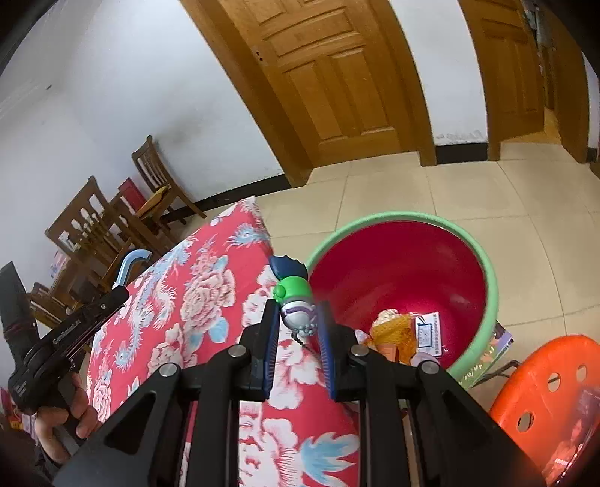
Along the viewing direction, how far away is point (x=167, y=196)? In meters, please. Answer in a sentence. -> Point (x=167, y=196) lies at roughly 1.64 m from the camera.
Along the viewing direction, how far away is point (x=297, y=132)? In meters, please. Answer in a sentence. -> Point (x=297, y=132) lies at roughly 1.47 m from the camera.
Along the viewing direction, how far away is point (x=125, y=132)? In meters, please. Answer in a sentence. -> Point (x=125, y=132) lies at roughly 1.48 m from the camera.
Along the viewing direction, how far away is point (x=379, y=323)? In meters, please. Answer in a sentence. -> Point (x=379, y=323) lies at roughly 0.42 m from the camera.
